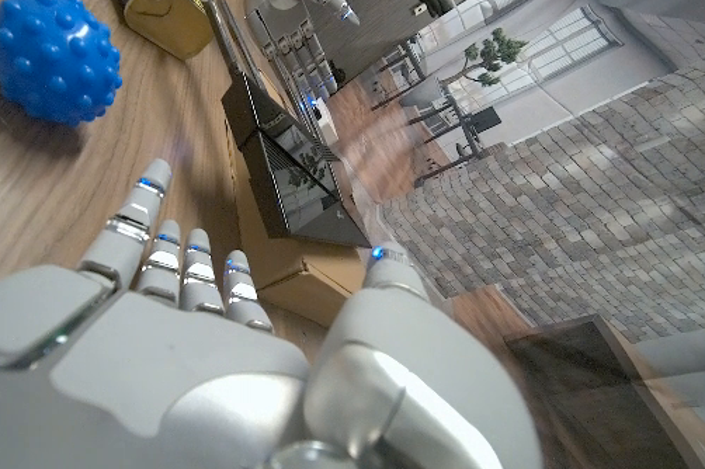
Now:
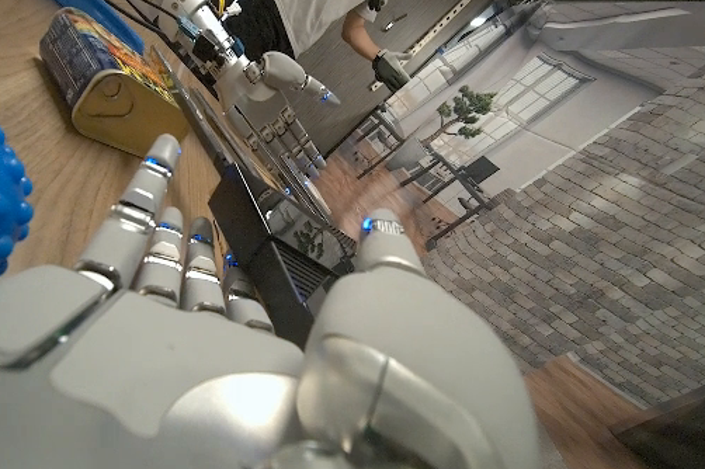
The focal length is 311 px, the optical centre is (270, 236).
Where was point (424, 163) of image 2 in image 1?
[437, 105]
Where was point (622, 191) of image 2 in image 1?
[595, 161]
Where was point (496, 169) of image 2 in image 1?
[498, 121]
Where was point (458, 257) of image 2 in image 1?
[439, 197]
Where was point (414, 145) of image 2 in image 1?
[433, 84]
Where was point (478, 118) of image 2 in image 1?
[501, 67]
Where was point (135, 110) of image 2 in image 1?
[172, 12]
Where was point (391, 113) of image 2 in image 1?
[420, 45]
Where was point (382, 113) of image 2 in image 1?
[411, 44]
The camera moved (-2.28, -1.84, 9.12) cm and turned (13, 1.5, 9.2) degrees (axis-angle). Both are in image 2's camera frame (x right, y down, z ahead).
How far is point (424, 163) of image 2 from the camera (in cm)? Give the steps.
In image 1: (437, 105)
Lens distortion: small, but non-square pixels can throw off triangulation
Depth ≈ 84.2 cm
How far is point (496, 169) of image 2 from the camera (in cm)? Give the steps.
In image 1: (498, 121)
Lens distortion: small, but non-square pixels can throw off triangulation
Depth ≈ 69.5 cm
